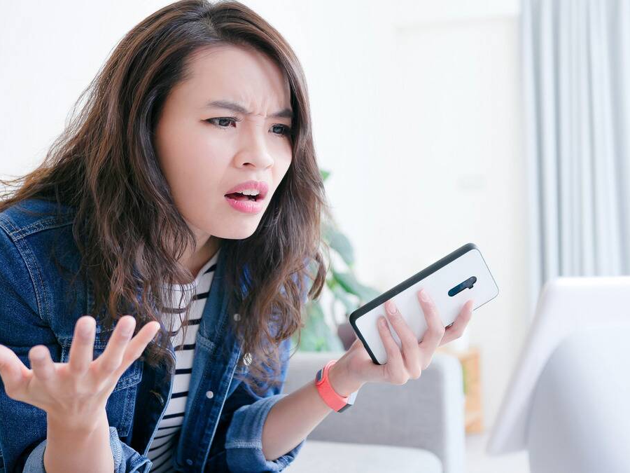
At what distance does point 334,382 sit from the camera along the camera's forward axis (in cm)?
105

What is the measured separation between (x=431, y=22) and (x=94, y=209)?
323 centimetres

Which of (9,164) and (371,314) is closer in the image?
(371,314)

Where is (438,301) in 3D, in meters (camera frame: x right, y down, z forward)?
(0.17, 0.09, 0.97)

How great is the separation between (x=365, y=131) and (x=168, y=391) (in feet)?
8.84

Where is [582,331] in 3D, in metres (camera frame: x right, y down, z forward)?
(0.45, 0.16, 1.14)

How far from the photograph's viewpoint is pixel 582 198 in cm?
338

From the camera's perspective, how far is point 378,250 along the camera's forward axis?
3.77 m

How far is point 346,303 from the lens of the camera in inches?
97.9

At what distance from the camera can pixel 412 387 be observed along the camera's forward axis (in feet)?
5.41

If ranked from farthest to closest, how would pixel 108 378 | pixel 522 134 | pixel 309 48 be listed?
pixel 522 134 → pixel 309 48 → pixel 108 378

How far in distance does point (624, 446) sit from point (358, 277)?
2384mm

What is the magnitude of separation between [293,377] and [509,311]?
2.18m

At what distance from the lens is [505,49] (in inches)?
144

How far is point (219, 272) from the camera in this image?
3.67 ft

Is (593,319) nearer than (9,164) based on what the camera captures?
Yes

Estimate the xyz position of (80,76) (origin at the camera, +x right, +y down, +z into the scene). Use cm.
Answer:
(-62, -42, 184)

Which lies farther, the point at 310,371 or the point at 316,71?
the point at 316,71

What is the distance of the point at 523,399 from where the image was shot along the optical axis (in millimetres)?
1200

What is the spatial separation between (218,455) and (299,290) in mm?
307

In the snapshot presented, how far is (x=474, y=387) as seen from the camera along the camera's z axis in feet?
11.4

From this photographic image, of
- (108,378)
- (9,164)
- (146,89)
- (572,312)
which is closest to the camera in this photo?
(108,378)

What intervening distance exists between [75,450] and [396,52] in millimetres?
3494
